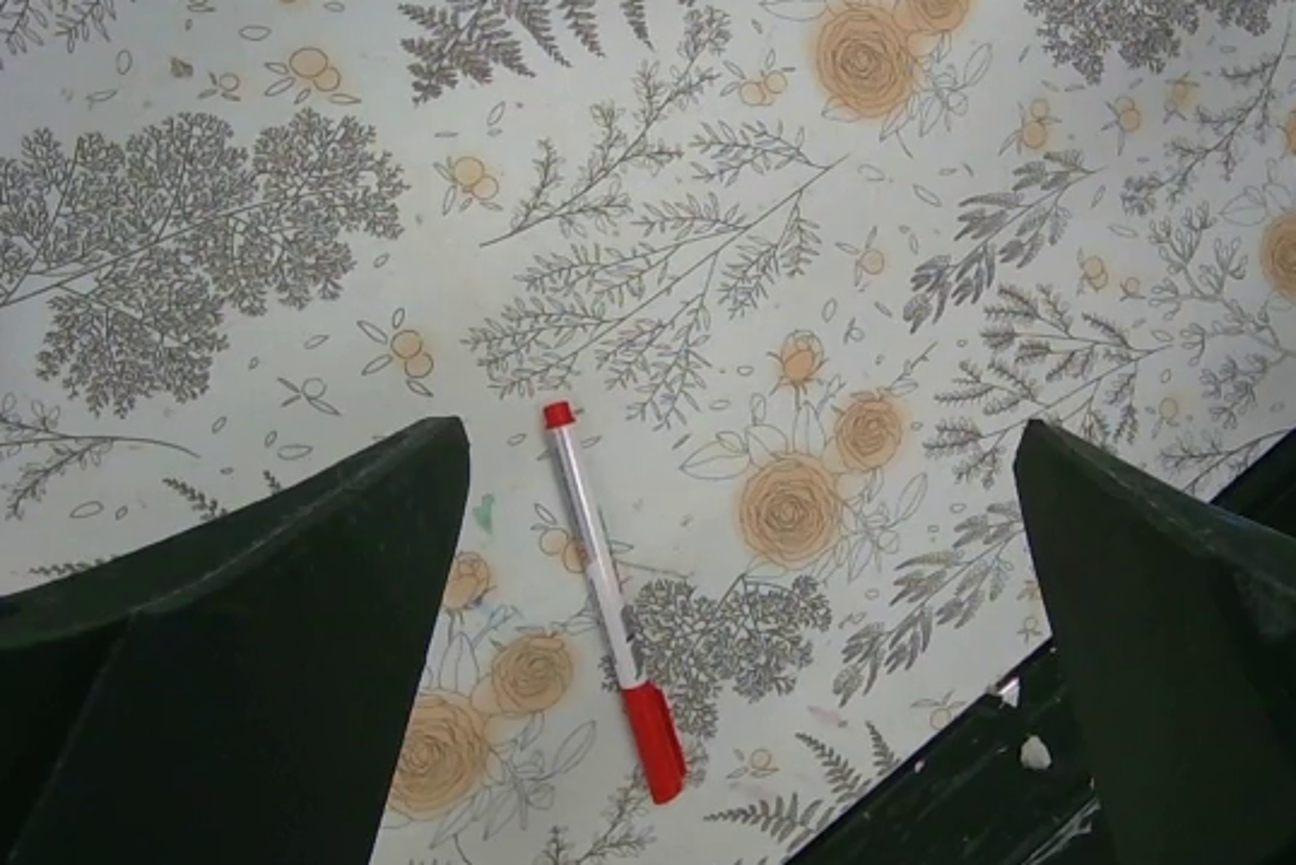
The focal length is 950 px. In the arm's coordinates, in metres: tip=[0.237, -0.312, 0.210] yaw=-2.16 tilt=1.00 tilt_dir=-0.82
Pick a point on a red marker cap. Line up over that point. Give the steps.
Red marker cap: at (651, 719)
Where the gripper would land: (574, 425)
Gap right in the image ≈ 0.028 m
Gap up in the image ≈ -0.100 m
Image right, in the arm's axes = (cos(yaw), sin(yaw)) = (cos(-2.16), sin(-2.16)) = (-0.556, -0.831)
Image up, in the arm's axes = (-sin(yaw), cos(yaw)) = (0.831, -0.556)
Move = gap right × image right + gap up × image up = 0.028 × (-0.556, -0.831) + (-0.100) × (0.831, -0.556) = (-0.099, 0.032) m
Goal = tip + move = (0.237, -0.312) + (-0.099, 0.032) = (0.138, -0.280) m
Distance to move = √((-0.099)² + 0.032²) = 0.104 m
Lined up before the move (within 0.02 m)? 0.104 ≥ 0.02, so no
